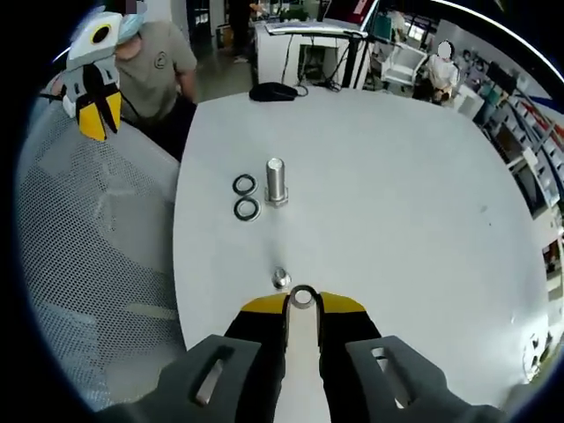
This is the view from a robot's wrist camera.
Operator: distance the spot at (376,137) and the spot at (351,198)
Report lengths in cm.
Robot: approx 17.7 centimetres
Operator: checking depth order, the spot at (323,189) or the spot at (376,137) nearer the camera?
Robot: Looks like the spot at (323,189).
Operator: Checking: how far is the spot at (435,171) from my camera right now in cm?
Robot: Somewhere near 30.2 centimetres.
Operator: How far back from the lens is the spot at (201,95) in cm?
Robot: I'd estimate 191.0 centimetres.
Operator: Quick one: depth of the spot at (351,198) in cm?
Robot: I'd estimate 25.4 centimetres.
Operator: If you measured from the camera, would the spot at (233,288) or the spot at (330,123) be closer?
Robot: It looks like the spot at (233,288) is nearer.
